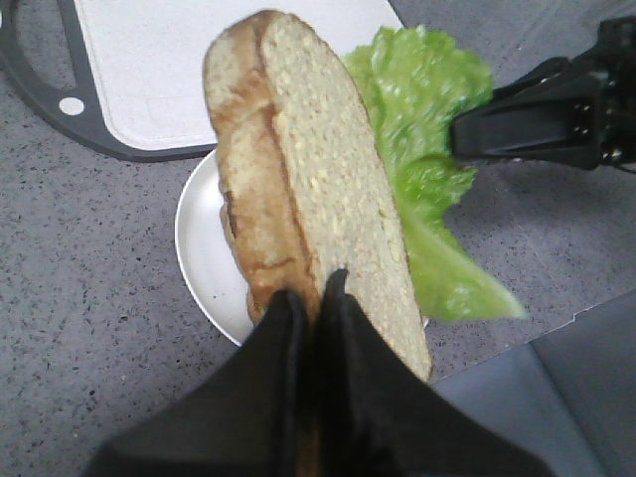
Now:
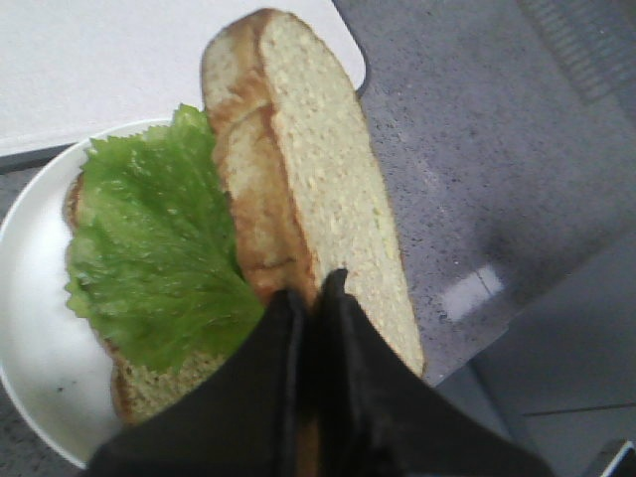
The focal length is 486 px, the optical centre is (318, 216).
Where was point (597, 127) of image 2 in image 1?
out of view
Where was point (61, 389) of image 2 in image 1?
[215, 297]
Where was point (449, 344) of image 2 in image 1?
[515, 321]
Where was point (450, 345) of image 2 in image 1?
[516, 322]
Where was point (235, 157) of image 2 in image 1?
moved
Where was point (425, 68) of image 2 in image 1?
hidden
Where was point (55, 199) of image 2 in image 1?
[216, 176]
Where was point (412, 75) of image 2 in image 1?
hidden
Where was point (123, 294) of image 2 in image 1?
hidden
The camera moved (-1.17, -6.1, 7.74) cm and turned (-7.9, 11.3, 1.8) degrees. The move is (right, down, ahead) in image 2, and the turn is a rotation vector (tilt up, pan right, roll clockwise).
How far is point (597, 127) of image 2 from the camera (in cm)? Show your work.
Same point in image 1: out of view, so can't triangulate
Depth: about 53.1 cm
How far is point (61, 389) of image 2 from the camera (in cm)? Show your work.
Same point in image 1: (215, 297)
Lens distortion: small
Without the rotation = (215, 297) rotated by (7.9, -11.3, -1.8) degrees = (113, 237)
Parallax in y = 237 - 389 = -152 px
Pixels from centre = 237 - 216 = 21 px
Depth = (focal length * move down - pixels from centre * move ahead) / parallax = (486 * (-6.1) - 21 * 7.74) / (-152) = (-2964.6 - 162.54) / (-152) = -3127.14 / (-152) = 20.6 cm
